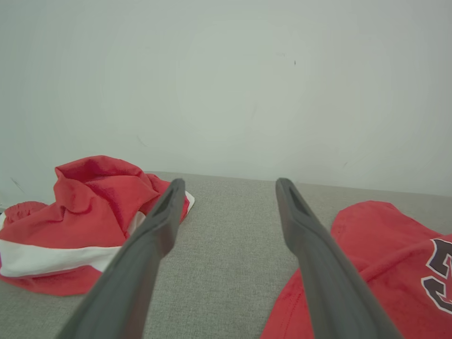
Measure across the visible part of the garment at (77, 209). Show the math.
Real size ≈ 17.3 cm
Edge pixels: (18, 286), (117, 159)
Size in pixels = √((117 - 18)² + (286 - 159)²) = 161 px
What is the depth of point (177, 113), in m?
0.619
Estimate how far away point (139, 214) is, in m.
0.285
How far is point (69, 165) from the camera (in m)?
0.247
